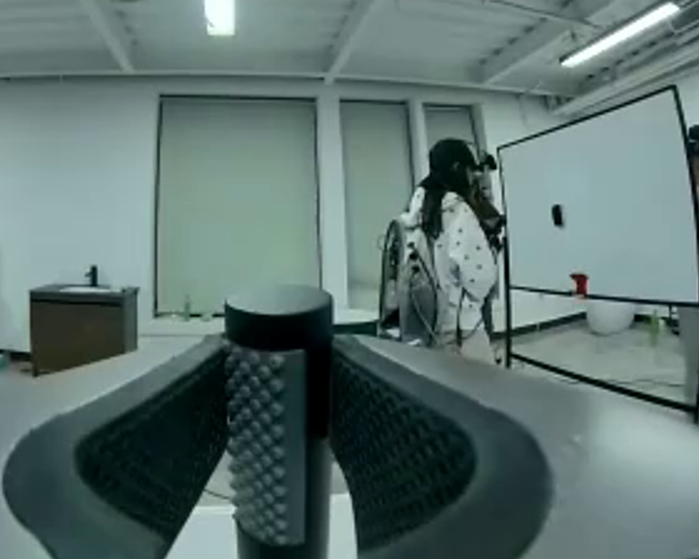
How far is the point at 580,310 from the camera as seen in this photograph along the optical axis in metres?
6.29

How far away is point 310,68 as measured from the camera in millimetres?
4766

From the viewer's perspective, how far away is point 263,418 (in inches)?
4.17

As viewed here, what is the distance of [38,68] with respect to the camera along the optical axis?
3528 millimetres

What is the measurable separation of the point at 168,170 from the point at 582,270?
4.87 metres

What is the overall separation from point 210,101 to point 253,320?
5594mm

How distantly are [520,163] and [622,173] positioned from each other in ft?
3.44

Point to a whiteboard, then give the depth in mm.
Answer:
(607, 208), 2822 mm

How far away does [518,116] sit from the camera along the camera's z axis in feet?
20.85

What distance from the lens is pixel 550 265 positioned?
3.36 m

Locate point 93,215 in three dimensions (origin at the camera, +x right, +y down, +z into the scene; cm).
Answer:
(-341.7, -66.7, 434.5)

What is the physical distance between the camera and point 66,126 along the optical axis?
13.223ft

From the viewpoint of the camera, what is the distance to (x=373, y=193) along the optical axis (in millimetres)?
5629

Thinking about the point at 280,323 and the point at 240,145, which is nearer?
the point at 280,323

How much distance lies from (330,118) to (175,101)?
2.34 metres

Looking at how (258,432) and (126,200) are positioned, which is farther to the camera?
(126,200)

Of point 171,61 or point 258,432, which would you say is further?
point 171,61

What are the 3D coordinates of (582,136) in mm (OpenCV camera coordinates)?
(2019, -1058, 2885)
